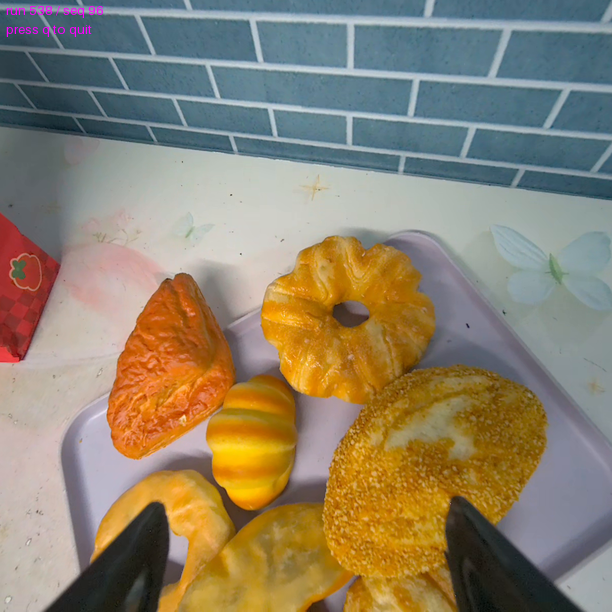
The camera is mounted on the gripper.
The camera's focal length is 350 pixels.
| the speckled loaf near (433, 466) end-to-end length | 15 cm |
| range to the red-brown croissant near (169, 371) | 27 cm |
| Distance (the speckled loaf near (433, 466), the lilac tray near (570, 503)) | 14 cm |
